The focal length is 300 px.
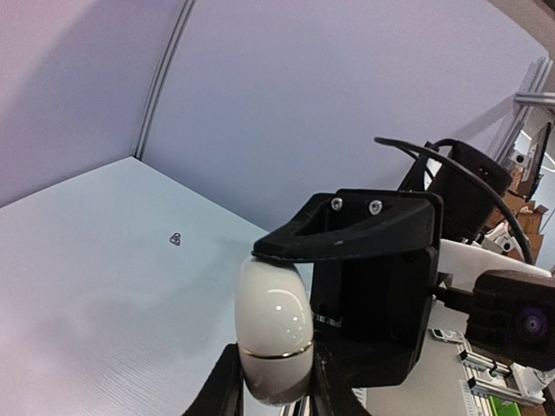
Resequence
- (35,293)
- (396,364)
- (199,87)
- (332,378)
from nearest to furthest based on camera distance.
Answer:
(332,378), (396,364), (35,293), (199,87)

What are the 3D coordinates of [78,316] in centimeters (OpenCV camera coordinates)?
(-32.4, 18.6, 38.7)

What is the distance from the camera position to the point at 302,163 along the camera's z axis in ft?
2.806

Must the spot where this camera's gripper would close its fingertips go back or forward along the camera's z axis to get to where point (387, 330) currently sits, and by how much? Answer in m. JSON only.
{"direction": "forward", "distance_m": 0.038}

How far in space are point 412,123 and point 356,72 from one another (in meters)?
0.209

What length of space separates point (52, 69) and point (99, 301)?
47.7 centimetres

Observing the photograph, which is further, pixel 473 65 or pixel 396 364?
pixel 473 65

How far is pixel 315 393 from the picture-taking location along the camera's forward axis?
2.82 inches

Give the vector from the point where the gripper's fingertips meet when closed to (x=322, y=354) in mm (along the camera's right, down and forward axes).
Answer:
(14, -6, -9)

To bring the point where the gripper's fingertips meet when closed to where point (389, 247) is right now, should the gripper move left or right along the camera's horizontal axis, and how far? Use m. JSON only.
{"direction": "right", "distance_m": 0.045}

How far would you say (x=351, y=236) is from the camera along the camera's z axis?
10.6cm

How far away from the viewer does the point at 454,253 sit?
0.434 feet

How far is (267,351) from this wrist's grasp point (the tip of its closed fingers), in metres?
0.024

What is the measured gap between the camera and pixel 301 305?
0.267 ft

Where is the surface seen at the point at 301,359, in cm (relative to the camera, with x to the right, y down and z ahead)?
(0.7, 4.4, 7.5)

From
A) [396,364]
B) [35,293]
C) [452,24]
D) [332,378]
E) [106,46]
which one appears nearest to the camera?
[332,378]

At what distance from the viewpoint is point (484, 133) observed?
694mm

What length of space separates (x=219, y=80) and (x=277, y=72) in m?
0.180

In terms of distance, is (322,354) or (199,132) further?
(199,132)

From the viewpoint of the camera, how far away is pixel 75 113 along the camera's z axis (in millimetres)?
589

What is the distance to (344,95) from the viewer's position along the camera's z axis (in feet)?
2.501

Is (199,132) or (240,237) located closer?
(240,237)

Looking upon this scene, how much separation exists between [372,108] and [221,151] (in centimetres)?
46.8

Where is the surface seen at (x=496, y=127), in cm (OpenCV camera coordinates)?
(64.6, -22.2, 67.7)

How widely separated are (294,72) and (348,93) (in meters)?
0.160

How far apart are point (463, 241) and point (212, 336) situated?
452mm

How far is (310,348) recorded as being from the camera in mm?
79
